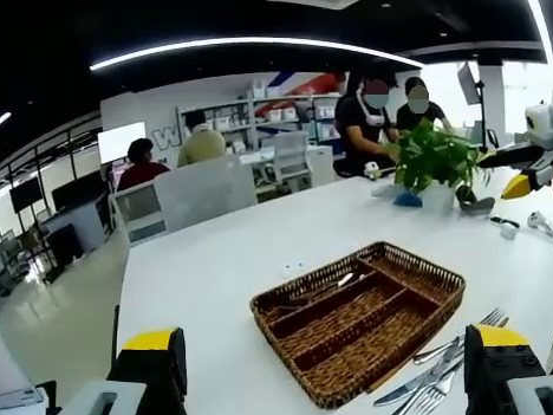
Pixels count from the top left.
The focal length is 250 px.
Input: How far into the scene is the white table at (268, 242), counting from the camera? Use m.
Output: 0.780 m
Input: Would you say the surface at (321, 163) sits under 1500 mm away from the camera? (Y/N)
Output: N
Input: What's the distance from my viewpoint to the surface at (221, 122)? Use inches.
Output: 208.0 in
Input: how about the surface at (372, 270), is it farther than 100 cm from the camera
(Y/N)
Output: N
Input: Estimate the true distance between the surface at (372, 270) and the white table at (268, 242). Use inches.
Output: 14.7 in
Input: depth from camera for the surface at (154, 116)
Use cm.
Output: 483.3 cm
